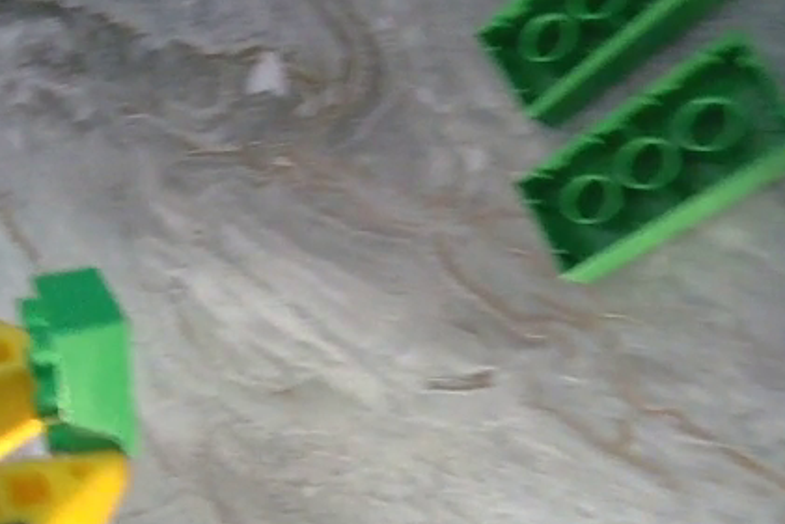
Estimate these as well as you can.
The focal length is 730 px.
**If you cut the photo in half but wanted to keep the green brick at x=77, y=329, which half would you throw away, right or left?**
Right.

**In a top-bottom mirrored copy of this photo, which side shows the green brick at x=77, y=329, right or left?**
Left.

